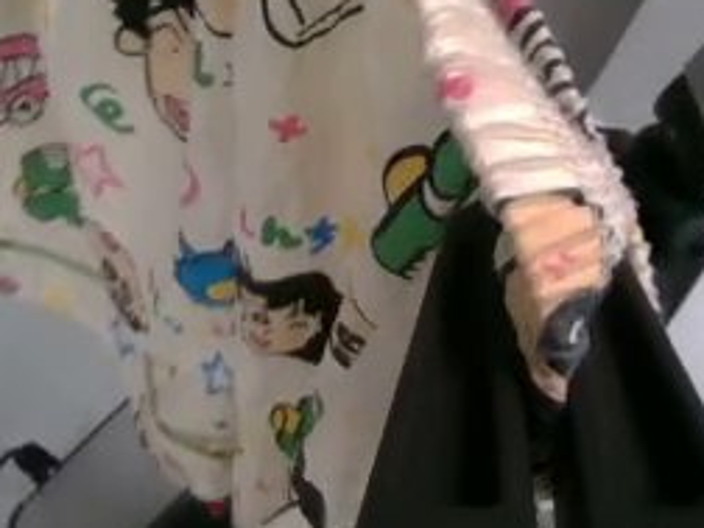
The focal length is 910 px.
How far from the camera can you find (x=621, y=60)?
46.45 inches

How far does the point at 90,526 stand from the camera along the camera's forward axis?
2.497 feet

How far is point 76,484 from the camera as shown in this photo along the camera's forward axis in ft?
2.555

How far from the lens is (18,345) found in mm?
1091

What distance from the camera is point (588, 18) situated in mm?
1485
